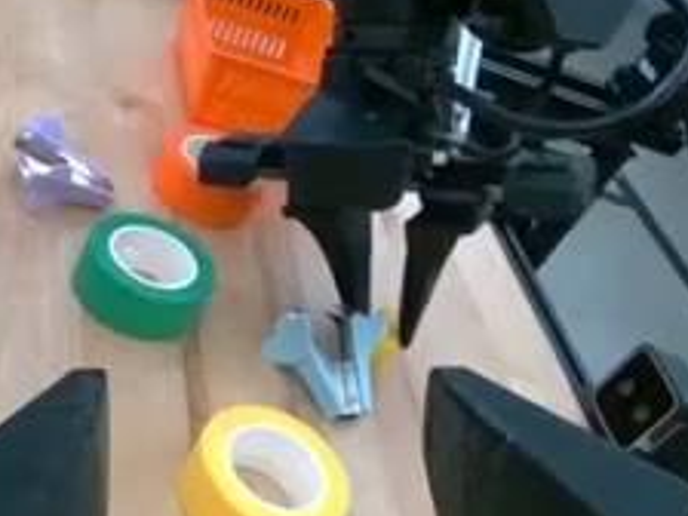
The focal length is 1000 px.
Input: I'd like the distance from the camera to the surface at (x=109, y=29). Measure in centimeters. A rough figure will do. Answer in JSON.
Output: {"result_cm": 66}
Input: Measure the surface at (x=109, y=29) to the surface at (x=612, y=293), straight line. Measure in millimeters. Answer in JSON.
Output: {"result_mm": 2263}
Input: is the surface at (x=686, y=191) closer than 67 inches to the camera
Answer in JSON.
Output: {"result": false}
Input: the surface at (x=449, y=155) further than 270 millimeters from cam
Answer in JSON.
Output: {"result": true}
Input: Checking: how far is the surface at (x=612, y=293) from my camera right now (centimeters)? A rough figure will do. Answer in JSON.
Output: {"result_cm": 275}
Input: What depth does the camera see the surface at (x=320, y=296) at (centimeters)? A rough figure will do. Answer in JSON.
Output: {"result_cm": 53}
